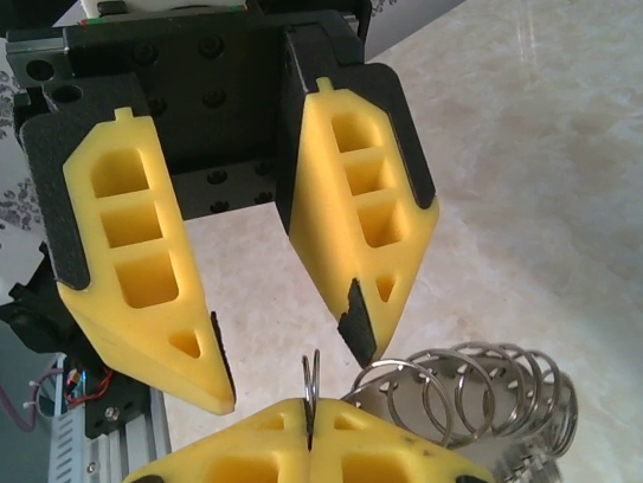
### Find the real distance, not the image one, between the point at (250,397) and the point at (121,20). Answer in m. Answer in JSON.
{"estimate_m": 0.355}

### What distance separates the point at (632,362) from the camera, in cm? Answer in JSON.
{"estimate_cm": 31.5}

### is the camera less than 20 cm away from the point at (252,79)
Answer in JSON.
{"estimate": true}

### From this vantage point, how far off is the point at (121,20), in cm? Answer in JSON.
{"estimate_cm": 11.4}

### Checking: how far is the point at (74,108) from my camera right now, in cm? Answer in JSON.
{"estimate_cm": 10.0}

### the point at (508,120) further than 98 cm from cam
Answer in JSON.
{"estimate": false}

